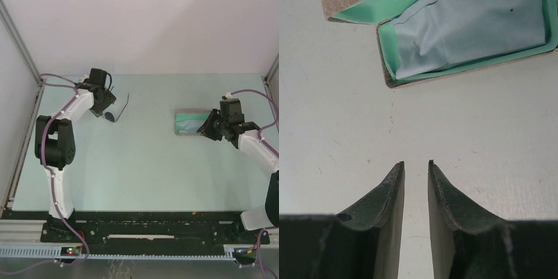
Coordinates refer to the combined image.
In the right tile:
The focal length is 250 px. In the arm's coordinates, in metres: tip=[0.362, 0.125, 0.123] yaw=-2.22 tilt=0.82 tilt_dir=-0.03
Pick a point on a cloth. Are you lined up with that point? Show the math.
Cloth: at (466, 32)
Going straight down, the gripper lands at: (476, 132)
Error right in the image ≈ -0.012 m
Error up in the image ≈ 0.089 m
Image right, in the arm's axes = (cos(yaw), sin(yaw)) = (cos(-2.22), sin(-2.22)) = (-0.605, -0.797)
Image up, in the arm's axes = (-sin(yaw), cos(yaw)) = (0.797, -0.605)
Move = error right × image right + error up × image up = -0.012 × (-0.605, -0.797) + 0.089 × (0.797, -0.605) = (0.078, -0.044) m
Target = tip + move = (0.362, 0.125) + (0.078, -0.044) = (0.440, 0.081) m
Length of the move = √(0.078² + (-0.044)²) = 0.090 m
Lined up (within 0.02 m)? 0.090 ≥ 0.02, so no
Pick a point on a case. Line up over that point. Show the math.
Case: at (472, 67)
Going straight down, the gripper lands at: (476, 132)
Error right in the image ≈ -0.005 m
Error up in the image ≈ 0.060 m
Image right, in the arm's axes = (cos(yaw), sin(yaw)) = (cos(-2.22), sin(-2.22)) = (-0.605, -0.797)
Image up, in the arm's axes = (-sin(yaw), cos(yaw)) = (0.797, -0.605)
Move = error right × image right + error up × image up = -0.005 × (-0.605, -0.797) + 0.060 × (0.797, -0.605) = (0.051, -0.032) m
Target = tip + move = (0.362, 0.125) + (0.051, -0.032) = (0.413, 0.093) m
Length of the move = √(0.051² + (-0.032)²) = 0.060 m
Lined up already (within 0.02 m)? 0.060 ≥ 0.02, so no
